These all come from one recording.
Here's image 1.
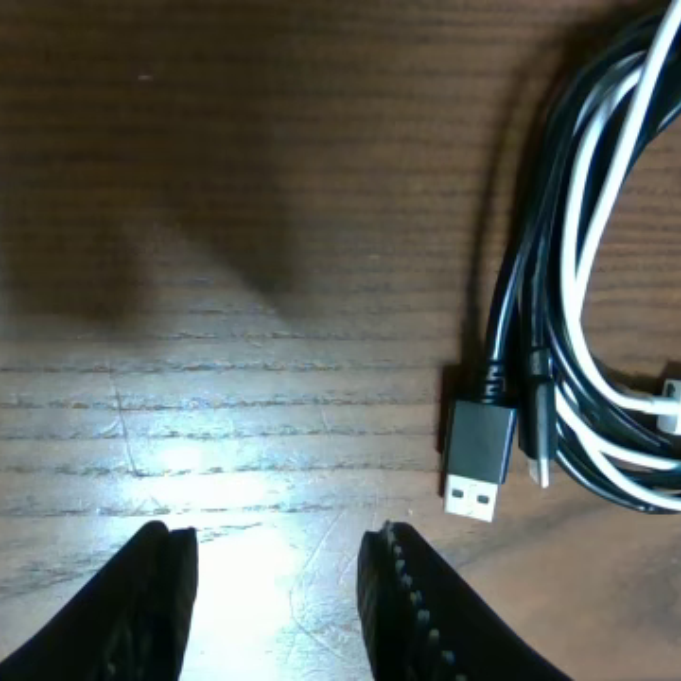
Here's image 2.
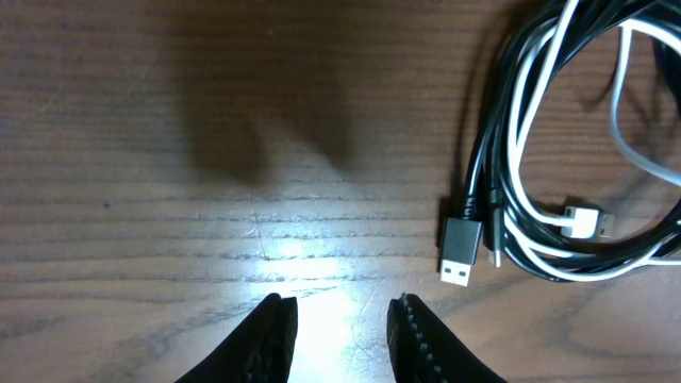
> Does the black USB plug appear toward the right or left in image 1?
right
